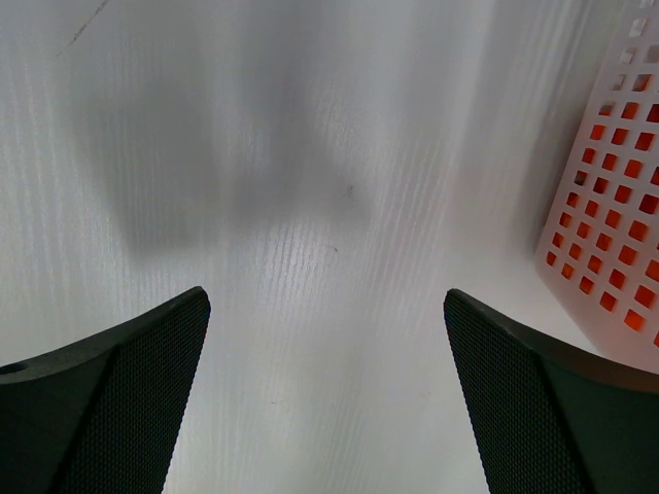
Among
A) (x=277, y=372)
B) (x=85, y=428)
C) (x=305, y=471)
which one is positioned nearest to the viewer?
(x=85, y=428)

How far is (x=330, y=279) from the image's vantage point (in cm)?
19.5

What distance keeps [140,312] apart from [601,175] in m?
0.209

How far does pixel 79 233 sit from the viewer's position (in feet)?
0.506

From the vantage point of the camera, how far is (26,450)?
62mm

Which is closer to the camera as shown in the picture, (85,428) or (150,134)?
(85,428)

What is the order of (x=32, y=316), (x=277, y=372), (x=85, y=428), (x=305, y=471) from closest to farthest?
(x=85, y=428), (x=32, y=316), (x=277, y=372), (x=305, y=471)

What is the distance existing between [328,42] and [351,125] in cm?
3.2

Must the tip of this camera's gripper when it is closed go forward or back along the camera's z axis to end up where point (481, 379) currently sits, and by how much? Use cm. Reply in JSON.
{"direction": "back", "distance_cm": 3.6}

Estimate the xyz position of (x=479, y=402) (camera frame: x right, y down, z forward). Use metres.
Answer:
(0.042, 0.045, 0.114)

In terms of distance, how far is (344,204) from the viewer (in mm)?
181

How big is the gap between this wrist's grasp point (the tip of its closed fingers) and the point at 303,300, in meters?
0.048

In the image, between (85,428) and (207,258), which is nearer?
(85,428)

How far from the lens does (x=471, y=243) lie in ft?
0.692

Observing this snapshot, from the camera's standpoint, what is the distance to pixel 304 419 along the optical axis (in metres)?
0.229

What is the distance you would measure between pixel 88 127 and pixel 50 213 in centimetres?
3.6

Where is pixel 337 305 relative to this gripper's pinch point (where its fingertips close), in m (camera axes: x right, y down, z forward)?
(0.006, 0.011, 0.053)

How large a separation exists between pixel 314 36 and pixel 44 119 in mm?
99

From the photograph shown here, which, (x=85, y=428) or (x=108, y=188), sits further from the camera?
(x=108, y=188)

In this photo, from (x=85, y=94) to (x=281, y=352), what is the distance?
0.139 meters

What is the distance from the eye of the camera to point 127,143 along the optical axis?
14.6cm

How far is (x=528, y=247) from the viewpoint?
224 mm

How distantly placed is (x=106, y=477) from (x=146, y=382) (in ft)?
0.072

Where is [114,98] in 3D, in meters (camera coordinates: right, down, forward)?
(-0.075, -0.052, 0.139)

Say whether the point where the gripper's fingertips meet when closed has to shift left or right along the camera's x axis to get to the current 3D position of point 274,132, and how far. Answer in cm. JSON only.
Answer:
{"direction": "left", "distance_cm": 2.0}

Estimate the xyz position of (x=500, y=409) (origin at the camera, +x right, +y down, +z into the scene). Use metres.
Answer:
(0.042, 0.041, 0.100)

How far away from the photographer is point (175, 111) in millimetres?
146
